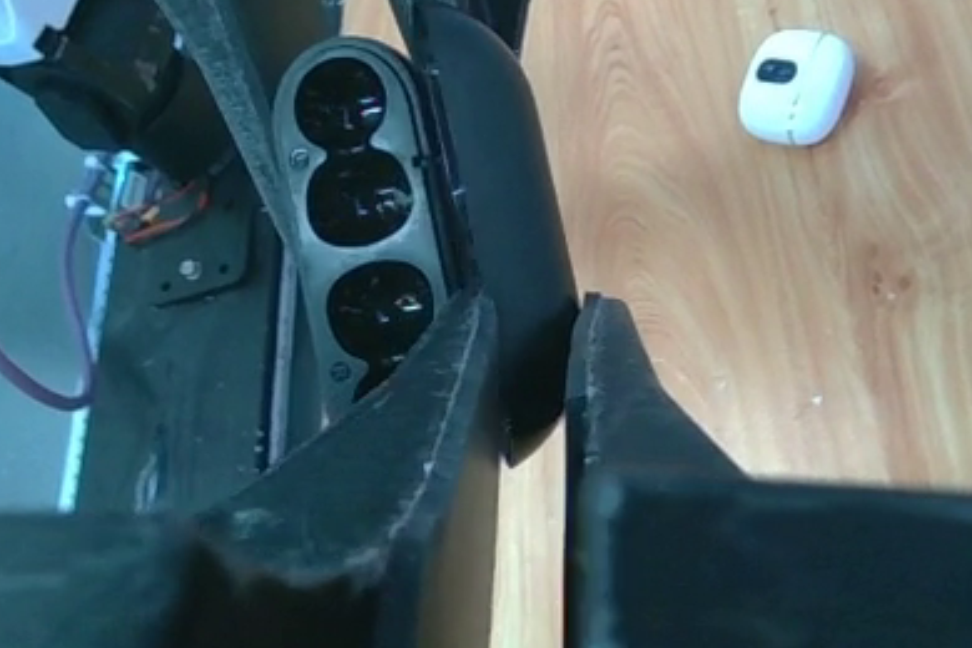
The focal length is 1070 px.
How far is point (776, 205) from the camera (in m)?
0.468
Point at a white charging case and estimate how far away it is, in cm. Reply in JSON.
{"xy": [801, 73], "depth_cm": 46.5}
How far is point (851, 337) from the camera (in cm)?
42.9
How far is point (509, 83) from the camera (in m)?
0.151
